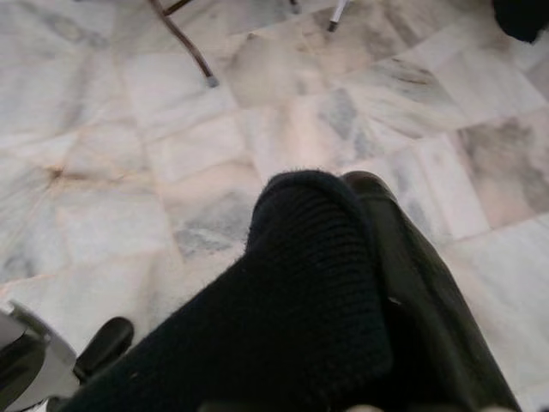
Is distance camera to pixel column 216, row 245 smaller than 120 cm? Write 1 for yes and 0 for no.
1
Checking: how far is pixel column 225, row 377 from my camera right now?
6.8 cm.
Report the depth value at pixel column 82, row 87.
101.7 cm.
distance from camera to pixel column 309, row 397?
6.4 cm.
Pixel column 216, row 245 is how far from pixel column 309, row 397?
75.5 cm.
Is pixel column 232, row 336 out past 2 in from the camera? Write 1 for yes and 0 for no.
1
